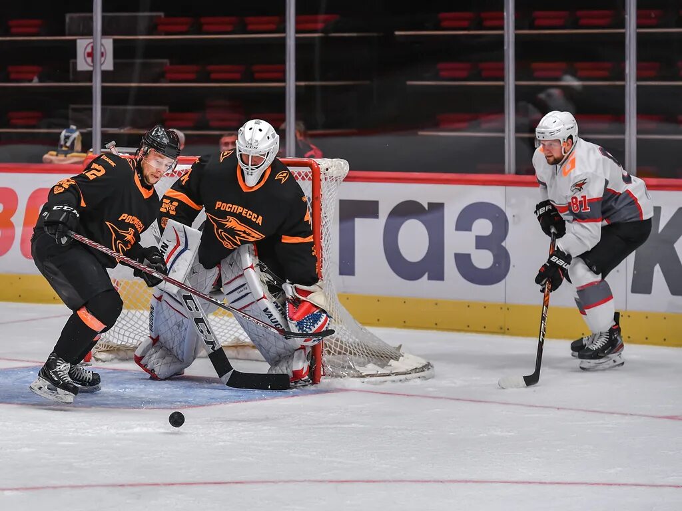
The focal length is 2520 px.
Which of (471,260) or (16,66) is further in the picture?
(16,66)

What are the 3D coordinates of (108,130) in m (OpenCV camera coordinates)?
(-1.52, -0.82, 16.48)

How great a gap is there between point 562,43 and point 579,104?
3.18ft

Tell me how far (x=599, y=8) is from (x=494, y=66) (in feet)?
3.12

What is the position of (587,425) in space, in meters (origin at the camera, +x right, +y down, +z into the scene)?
(0.82, 0.57, 8.39)

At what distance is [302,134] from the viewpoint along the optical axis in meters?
16.0

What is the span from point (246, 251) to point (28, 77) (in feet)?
35.2

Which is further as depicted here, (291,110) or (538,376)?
(291,110)

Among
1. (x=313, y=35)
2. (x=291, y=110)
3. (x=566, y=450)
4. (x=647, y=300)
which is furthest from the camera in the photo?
(x=313, y=35)

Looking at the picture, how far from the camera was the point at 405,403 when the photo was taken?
912 centimetres

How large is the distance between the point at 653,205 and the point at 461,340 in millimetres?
1272

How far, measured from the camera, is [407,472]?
6.97m

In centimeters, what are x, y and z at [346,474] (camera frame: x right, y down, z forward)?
(2, 60, 691)

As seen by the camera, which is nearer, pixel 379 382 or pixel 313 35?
pixel 379 382

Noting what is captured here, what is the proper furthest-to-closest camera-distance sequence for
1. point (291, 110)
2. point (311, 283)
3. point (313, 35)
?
1. point (313, 35)
2. point (291, 110)
3. point (311, 283)

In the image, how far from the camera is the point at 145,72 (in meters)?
19.5

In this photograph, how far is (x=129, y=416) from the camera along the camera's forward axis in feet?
27.7

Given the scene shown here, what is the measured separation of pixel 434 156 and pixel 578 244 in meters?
7.29

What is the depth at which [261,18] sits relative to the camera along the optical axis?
19922mm

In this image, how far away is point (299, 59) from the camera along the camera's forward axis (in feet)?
62.3

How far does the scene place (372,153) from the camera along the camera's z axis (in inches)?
699

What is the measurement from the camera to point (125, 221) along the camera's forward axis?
887 centimetres

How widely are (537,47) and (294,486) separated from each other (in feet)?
36.5
